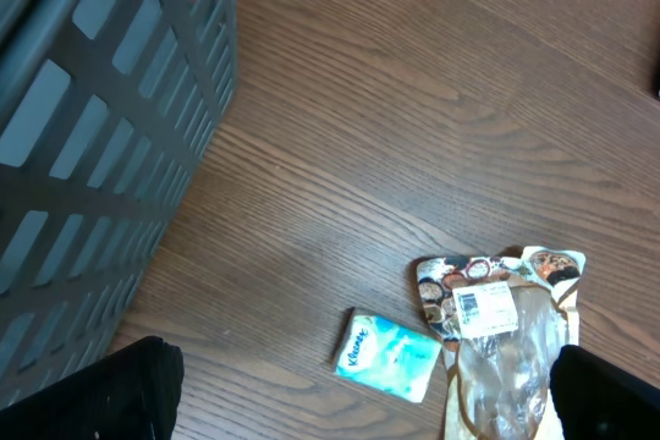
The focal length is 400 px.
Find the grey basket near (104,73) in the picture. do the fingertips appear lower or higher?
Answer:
Lower
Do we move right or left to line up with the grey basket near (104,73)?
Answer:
Left
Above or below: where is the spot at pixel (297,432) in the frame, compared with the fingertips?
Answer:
Below
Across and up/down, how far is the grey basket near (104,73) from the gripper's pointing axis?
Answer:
Left: 8.1 cm, then up: 5.9 cm
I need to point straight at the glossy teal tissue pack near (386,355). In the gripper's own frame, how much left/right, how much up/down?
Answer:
Right: 2.0 cm, then down: 15.8 cm
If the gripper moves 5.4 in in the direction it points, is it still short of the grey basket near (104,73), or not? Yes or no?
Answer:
No
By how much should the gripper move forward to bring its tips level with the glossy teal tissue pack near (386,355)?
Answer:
16.1 cm
